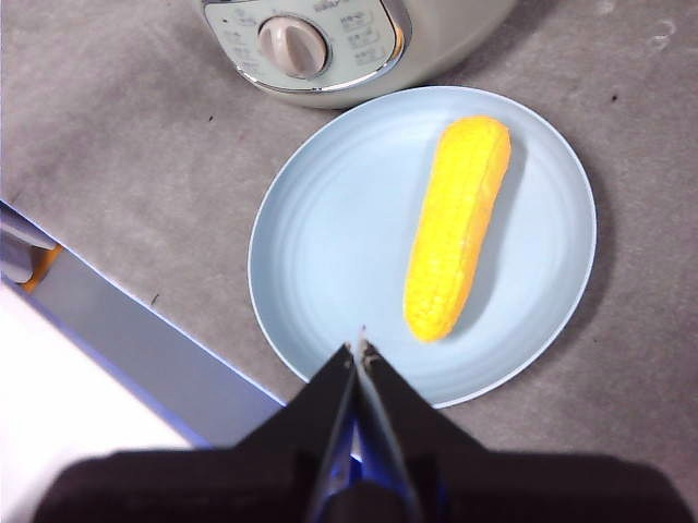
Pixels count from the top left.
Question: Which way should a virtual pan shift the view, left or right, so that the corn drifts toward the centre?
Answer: right

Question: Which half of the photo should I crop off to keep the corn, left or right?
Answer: left

